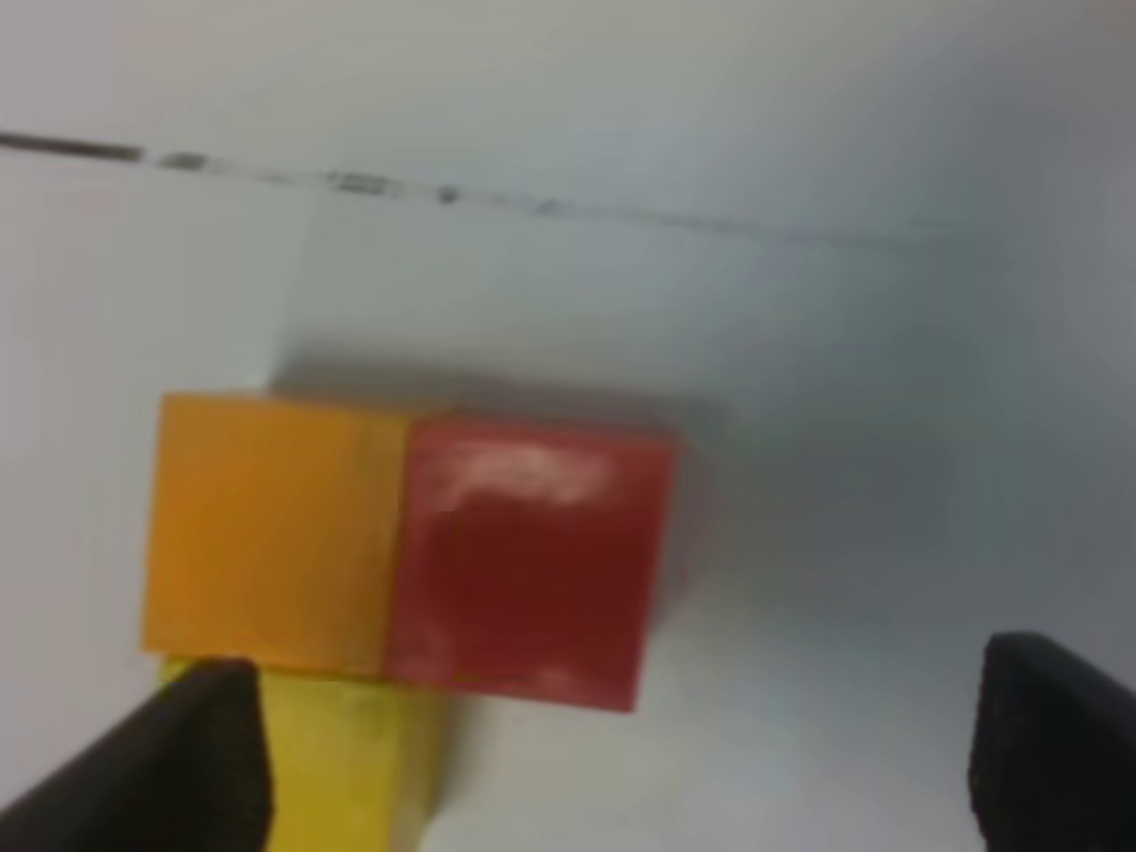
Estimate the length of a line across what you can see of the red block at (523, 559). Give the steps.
True span ≈ 3.7 cm
Opposite edges: (401, 544), (653, 575)
Span in pixels = √((653 − 401)² + (575 − 544)²) = 254 px
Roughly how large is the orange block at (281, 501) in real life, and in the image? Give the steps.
True span ≈ 3.9 cm
Opposite edges: (266, 663), (292, 400)
Span in pixels = √((292 − 266)² + (663 − 400)²) = 264 px
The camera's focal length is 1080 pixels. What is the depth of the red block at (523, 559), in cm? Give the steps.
Distance = focal length × true span / span in pixels = 1080 × 3.7 / 254 = 15.7 cm
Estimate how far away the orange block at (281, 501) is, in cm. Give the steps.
Distance = focal length × true span / span in pixels = 1080 × 3.9 / 264 = 16.0 cm
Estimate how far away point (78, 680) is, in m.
0.206
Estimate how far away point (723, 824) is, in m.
0.194
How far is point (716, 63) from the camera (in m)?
0.188
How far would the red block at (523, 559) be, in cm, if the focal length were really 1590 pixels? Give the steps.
Distance = focal length × true span / span in pixels = 1590 × 3.7 / 254 = 23.2 cm
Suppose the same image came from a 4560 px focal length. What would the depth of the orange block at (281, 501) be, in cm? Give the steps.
Distance = focal length × true span / span in pixels = 4560 × 3.9 / 264 = 67.4 cm
